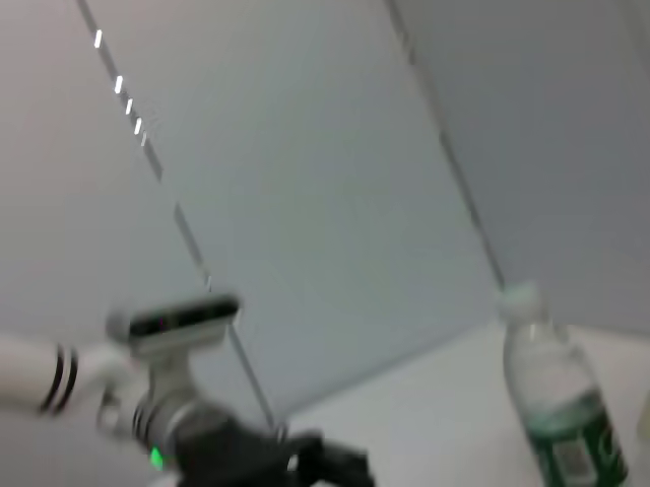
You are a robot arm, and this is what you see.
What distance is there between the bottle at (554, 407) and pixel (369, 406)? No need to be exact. 422 millimeters.
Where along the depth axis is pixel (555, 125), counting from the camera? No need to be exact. 676 millimeters.
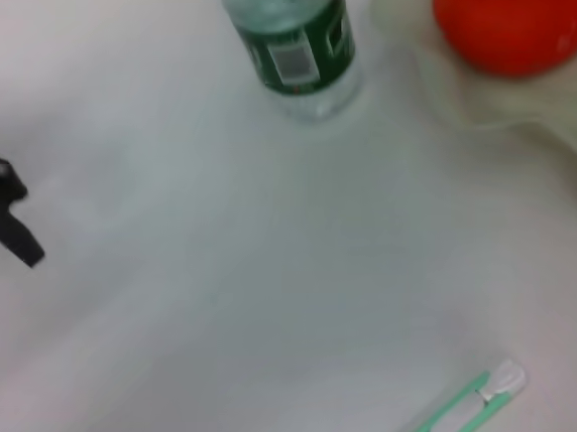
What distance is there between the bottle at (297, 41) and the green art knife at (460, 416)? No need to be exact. 195 millimeters.
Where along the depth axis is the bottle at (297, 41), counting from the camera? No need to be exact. 306 millimeters.
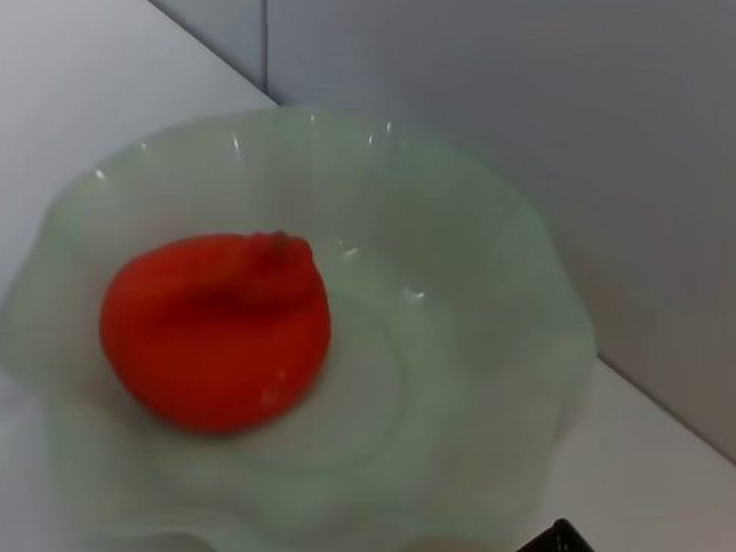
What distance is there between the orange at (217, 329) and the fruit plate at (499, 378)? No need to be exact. 117 millimeters.
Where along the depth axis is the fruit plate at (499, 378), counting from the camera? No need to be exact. 371 millimeters.
